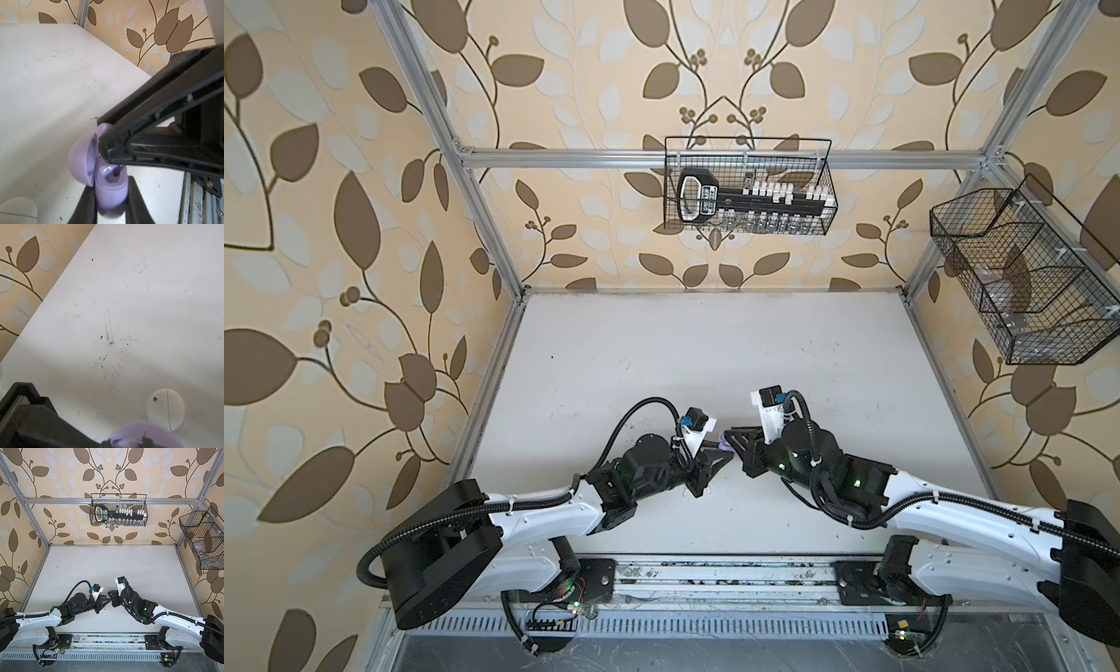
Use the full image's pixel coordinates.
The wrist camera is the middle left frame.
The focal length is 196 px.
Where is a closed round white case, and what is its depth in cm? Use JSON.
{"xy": [166, 409], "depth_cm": 24.2}
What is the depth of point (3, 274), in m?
0.575
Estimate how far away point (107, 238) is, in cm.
59.0
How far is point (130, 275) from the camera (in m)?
0.443
